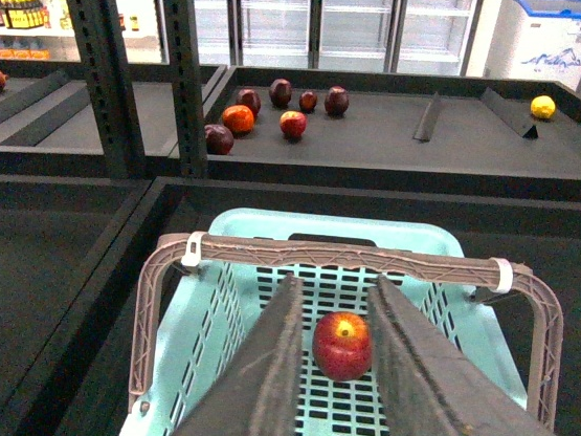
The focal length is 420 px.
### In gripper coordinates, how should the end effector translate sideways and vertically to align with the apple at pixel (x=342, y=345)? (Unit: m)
right: 0.043m / down: 0.287m

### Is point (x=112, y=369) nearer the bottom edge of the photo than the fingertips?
yes

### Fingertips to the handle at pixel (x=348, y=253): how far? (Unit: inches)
approximately 7.2in

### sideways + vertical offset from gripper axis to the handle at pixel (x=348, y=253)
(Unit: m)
right: 0.027m / down: 0.102m

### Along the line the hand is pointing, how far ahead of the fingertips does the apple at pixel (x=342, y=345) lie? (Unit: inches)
approximately 9.1in

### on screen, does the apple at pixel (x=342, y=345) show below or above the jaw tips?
below

